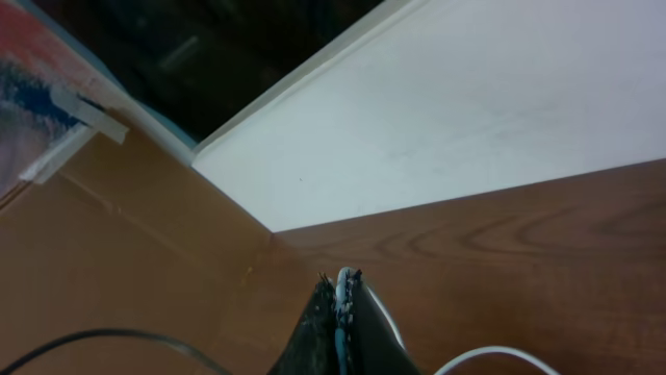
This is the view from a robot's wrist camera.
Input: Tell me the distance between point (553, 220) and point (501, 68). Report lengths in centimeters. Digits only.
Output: 23.8
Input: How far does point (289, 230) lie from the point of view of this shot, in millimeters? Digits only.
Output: 1053
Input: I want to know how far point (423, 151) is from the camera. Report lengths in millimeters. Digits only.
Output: 605
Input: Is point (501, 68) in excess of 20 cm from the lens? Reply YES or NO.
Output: YES
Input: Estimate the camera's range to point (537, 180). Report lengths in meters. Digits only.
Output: 0.555
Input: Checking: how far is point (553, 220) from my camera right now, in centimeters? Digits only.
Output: 49.7
